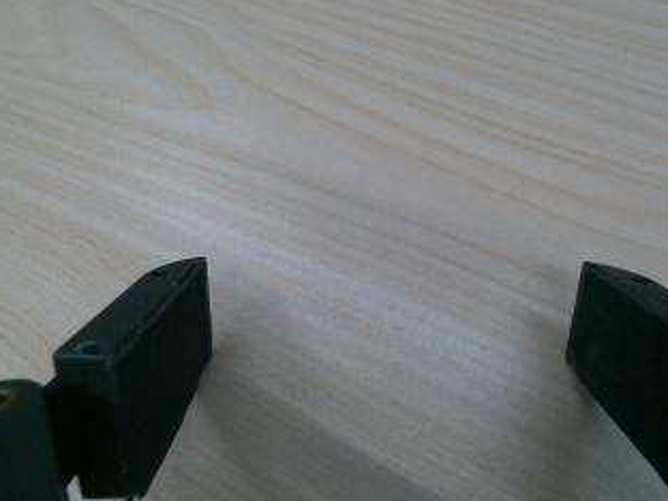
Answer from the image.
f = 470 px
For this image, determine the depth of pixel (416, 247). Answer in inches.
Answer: 5in
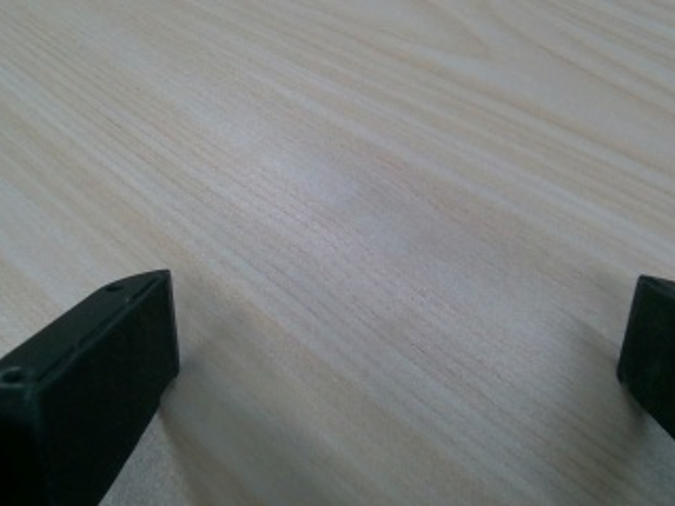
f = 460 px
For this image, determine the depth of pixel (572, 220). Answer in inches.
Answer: 4in
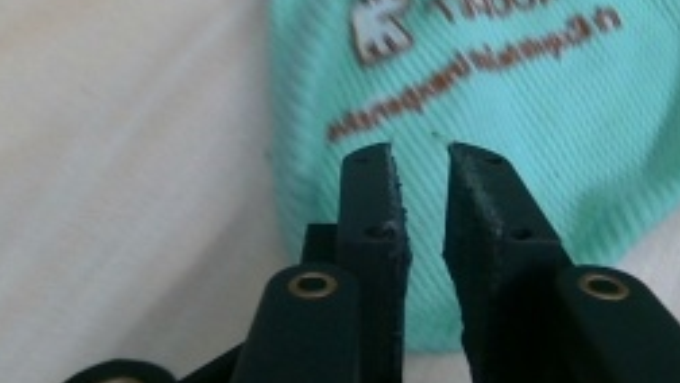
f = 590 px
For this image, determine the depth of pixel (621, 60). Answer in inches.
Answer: 6in
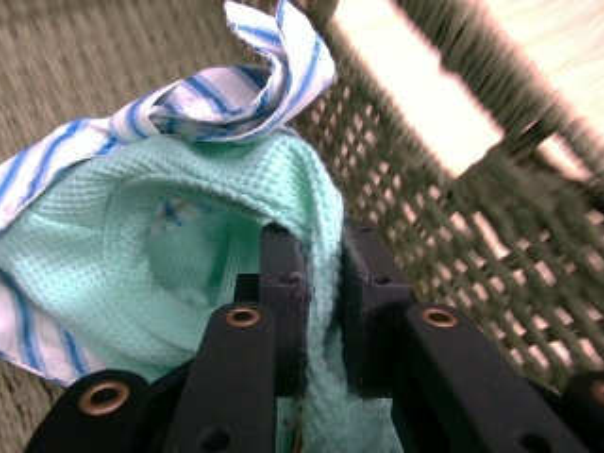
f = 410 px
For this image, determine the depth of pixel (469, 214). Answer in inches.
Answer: 6in
